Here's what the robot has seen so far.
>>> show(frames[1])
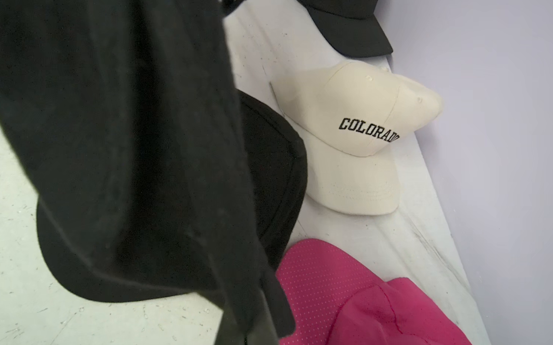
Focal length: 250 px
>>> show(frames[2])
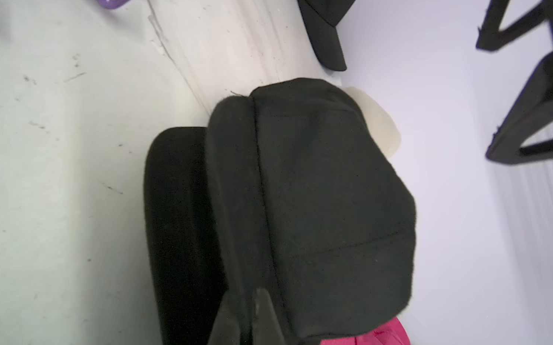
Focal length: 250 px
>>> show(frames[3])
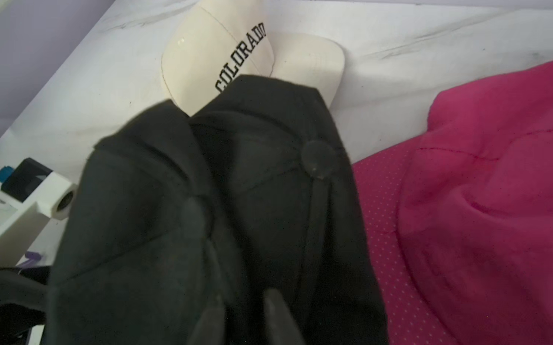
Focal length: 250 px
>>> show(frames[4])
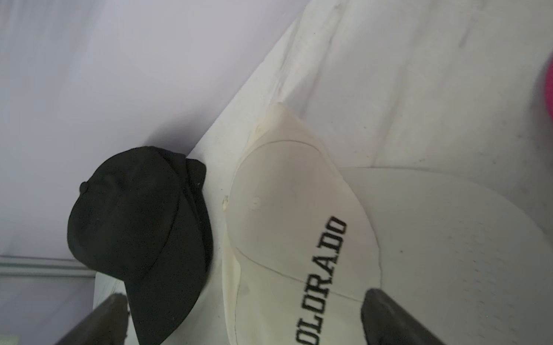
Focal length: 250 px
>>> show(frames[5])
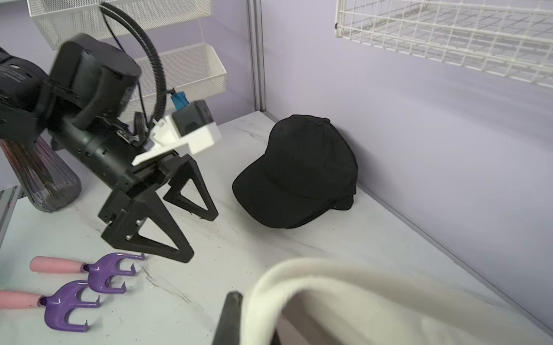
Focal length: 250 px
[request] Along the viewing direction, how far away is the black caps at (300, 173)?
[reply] 457mm
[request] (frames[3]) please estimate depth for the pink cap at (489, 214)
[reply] 144mm
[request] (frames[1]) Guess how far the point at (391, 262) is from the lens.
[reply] 347mm
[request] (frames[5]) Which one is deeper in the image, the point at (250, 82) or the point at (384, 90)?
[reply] The point at (250, 82)
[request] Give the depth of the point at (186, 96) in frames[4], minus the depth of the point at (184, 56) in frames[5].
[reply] -249mm
